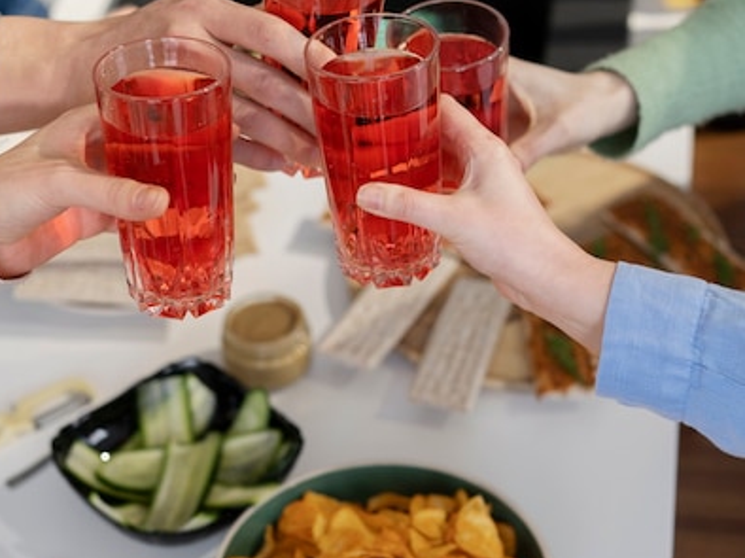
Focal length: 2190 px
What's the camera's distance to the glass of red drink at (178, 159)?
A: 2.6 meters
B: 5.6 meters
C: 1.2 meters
C: 1.2 meters

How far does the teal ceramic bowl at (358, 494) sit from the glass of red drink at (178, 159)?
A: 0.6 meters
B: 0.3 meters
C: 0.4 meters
B: 0.3 meters

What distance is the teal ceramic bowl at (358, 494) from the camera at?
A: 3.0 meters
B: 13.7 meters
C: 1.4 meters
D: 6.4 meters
C: 1.4 meters

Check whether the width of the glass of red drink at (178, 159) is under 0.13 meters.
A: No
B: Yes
B: Yes

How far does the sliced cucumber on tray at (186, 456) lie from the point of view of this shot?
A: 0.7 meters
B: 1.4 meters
B: 1.4 meters

